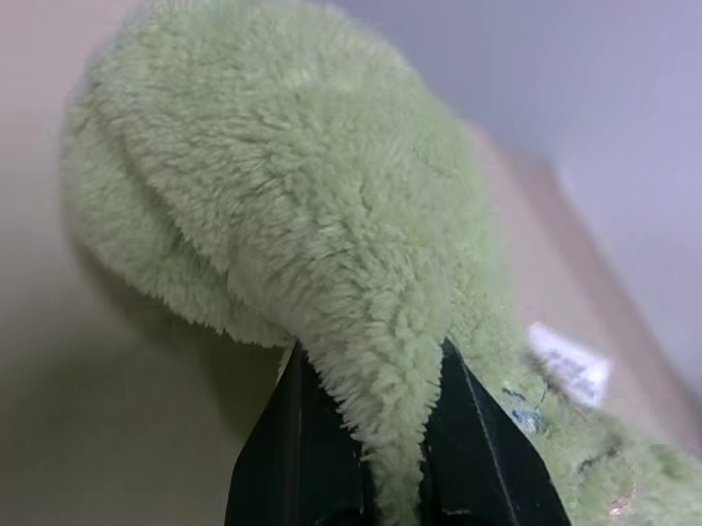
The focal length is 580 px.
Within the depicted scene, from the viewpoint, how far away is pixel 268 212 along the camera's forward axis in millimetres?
74

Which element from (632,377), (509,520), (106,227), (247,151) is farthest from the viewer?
(632,377)

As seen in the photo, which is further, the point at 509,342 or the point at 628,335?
the point at 628,335

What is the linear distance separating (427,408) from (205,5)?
0.072 meters

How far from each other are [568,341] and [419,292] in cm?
34.6

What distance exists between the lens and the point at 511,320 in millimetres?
123

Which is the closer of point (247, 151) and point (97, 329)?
point (247, 151)

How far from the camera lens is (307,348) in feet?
0.225

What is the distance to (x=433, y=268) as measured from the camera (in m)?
0.071

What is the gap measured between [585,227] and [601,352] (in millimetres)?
256

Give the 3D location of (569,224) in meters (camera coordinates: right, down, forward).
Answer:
(0.229, -0.040, 0.622)

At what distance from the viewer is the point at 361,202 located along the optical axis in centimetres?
7.3

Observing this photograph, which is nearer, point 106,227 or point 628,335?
point 106,227

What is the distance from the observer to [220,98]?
85mm

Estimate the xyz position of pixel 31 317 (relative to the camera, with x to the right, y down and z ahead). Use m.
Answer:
(-0.068, 0.012, 0.117)

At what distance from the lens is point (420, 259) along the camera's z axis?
7.0 centimetres

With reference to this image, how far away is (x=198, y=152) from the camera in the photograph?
0.084m

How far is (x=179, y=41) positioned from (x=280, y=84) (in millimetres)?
19

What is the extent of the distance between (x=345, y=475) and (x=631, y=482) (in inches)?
3.06

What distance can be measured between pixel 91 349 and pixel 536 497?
96mm

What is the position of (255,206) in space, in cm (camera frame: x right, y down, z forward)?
(-1.3, -0.7, 7.6)

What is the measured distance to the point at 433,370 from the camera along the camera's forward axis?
0.222 feet

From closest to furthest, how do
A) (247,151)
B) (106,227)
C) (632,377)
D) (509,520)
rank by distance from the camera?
1. (509,520)
2. (247,151)
3. (106,227)
4. (632,377)
